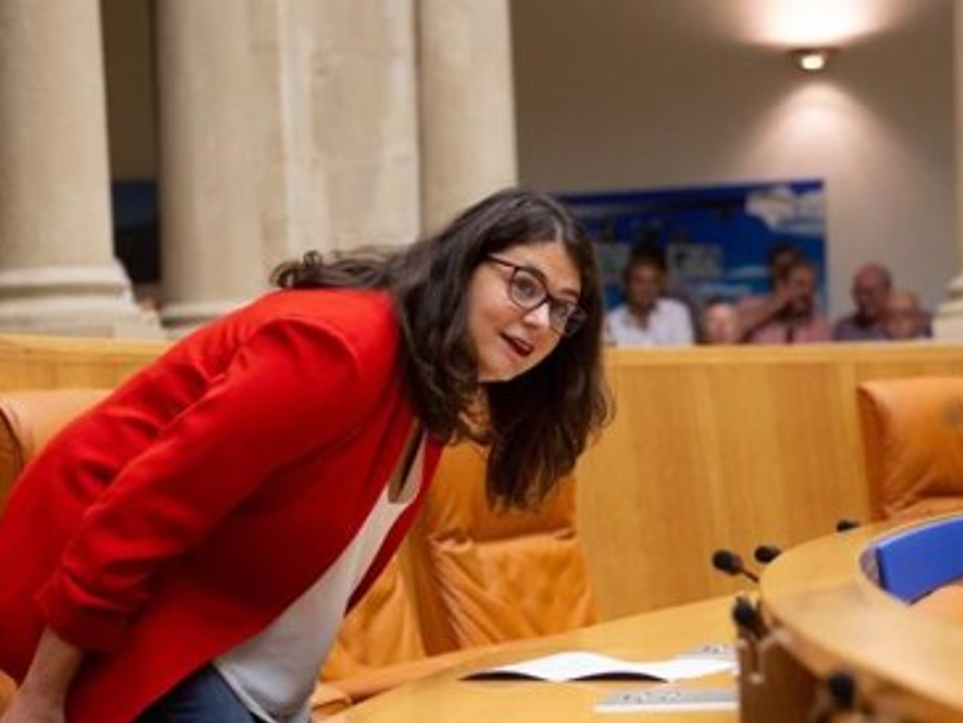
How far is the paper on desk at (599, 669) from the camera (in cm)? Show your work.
Edge pixels: (477, 670), (731, 670)
Real span ≈ 34.5 cm
Apparent span = 731 − 477 = 254 px
Focal length ≈ 2170 px
Depth = focal length × real span / apparent span = 2170 × 34.5 / 254 = 294.7 cm
